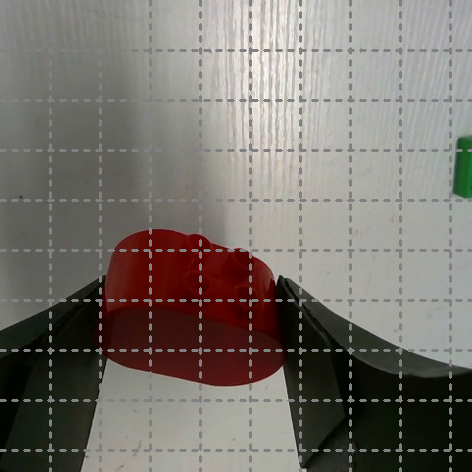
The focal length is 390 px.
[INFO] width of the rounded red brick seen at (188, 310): 2.2 inches
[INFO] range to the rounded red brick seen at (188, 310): 4.3 inches
